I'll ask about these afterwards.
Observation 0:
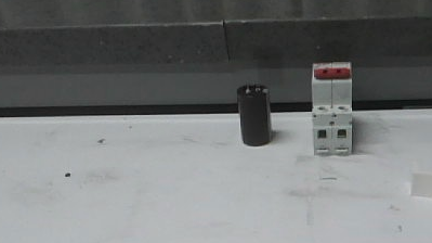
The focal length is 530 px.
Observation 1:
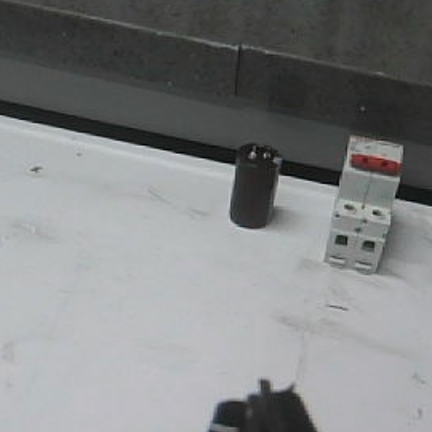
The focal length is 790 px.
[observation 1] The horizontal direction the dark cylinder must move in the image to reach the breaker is right.
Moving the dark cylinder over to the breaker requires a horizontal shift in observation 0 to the right.
